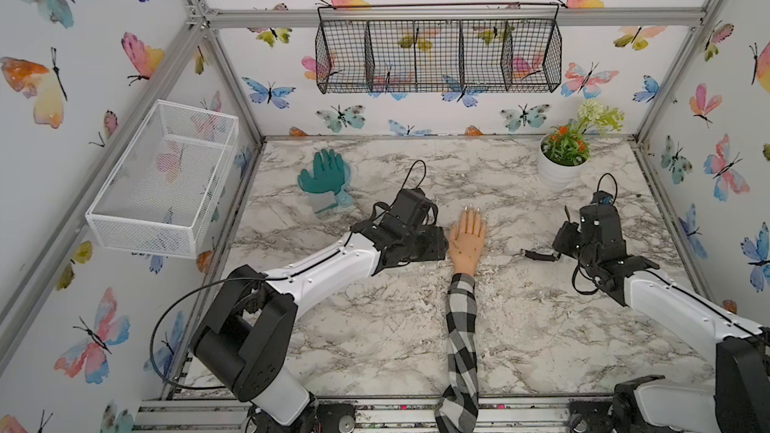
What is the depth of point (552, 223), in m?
1.051
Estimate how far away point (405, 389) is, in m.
0.802
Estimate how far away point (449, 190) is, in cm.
111.9
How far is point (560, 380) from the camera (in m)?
0.810
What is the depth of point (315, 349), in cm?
84.9
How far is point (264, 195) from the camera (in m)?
1.098
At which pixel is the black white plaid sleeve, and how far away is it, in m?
(462, 394), 0.745 m
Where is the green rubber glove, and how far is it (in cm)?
(332, 172), 114.1 cm
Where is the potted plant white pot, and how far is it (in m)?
(565, 149), 0.998 m
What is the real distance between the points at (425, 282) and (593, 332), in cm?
38.1
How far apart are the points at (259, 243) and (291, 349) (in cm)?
28.7
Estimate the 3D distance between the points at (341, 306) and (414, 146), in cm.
52.4
